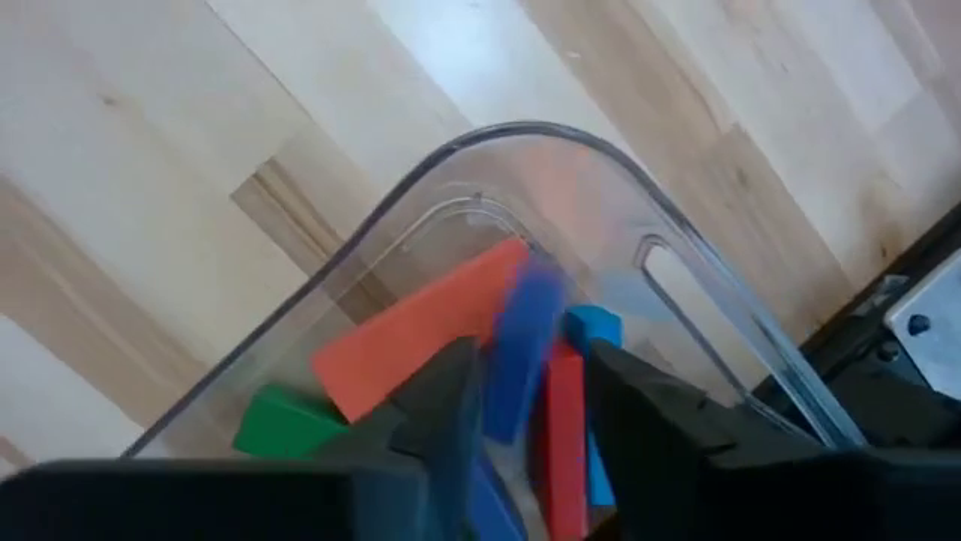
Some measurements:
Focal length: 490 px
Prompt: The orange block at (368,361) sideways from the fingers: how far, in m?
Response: 0.054 m to the left

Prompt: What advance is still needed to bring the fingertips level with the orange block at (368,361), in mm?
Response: 59 mm

